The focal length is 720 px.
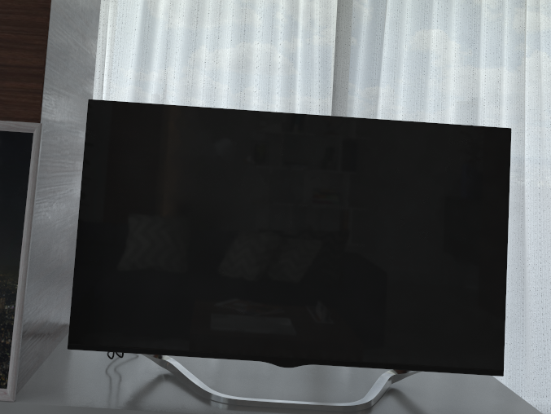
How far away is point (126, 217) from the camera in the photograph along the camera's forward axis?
2.05m

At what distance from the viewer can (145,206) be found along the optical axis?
6.72 feet

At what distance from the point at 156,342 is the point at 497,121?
6.97ft

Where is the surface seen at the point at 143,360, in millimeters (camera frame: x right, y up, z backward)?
(-415, -475, -2322)

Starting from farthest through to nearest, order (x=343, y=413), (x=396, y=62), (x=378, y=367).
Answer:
(x=396, y=62) > (x=378, y=367) > (x=343, y=413)

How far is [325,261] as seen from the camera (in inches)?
82.9

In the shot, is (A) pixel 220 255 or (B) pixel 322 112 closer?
(A) pixel 220 255

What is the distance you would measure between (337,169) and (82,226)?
0.74 m

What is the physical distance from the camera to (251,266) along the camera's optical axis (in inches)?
82.2

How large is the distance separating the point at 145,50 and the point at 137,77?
0.13 m

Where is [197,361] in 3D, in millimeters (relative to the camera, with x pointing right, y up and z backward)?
(-251, -484, -2366)

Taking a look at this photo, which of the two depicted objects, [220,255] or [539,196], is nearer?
[220,255]

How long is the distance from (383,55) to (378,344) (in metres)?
1.75

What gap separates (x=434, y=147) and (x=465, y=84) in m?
1.47

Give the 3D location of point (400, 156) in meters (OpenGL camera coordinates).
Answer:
(0.36, 0.15, -2.11)

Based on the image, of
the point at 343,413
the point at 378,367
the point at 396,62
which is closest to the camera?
the point at 343,413

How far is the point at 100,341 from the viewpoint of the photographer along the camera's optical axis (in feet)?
6.76

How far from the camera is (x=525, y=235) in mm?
3537

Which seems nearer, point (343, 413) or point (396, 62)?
point (343, 413)

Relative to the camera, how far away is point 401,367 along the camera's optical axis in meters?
2.14

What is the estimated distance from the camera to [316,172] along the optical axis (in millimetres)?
2088

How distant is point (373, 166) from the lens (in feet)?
6.90

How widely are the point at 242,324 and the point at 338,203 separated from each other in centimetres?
44
